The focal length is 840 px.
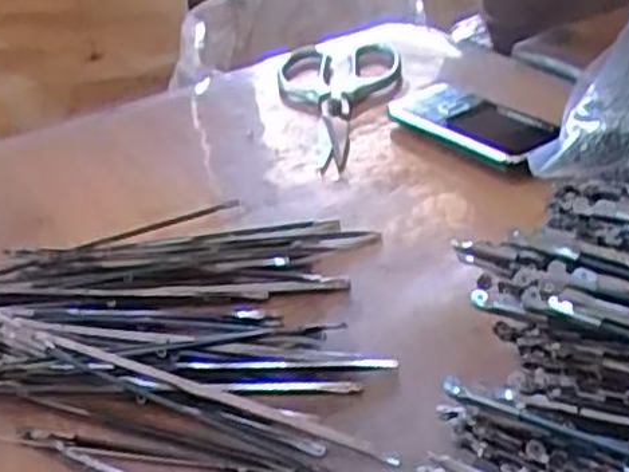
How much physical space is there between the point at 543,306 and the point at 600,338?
0.072 feet

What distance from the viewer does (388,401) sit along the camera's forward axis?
0.357 m

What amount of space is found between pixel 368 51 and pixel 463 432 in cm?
46.2

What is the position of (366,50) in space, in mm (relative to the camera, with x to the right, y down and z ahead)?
(44, -158, 716)

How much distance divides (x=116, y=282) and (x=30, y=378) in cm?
7.7

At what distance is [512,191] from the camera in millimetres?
486

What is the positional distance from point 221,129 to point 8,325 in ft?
0.821

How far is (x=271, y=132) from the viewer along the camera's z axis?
1.900 ft

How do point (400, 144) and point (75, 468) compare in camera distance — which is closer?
point (75, 468)

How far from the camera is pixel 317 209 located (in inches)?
19.71

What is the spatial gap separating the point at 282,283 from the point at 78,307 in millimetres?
102

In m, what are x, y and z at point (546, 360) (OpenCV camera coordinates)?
(0.080, 0.043, 0.288)

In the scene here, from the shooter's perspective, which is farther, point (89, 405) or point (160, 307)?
point (160, 307)

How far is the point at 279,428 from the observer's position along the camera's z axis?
345mm

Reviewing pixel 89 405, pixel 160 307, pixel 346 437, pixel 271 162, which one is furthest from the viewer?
pixel 271 162

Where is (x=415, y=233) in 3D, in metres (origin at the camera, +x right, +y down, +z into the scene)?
(0.056, -0.001, 0.471)

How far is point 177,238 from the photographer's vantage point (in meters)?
0.481

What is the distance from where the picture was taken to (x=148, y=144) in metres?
0.604

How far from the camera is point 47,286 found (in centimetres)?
45.4

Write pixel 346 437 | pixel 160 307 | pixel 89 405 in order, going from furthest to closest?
1. pixel 160 307
2. pixel 89 405
3. pixel 346 437

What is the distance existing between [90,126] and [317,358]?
36.8 cm

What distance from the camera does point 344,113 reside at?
0.612 meters

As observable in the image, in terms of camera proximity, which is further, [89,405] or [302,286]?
[302,286]
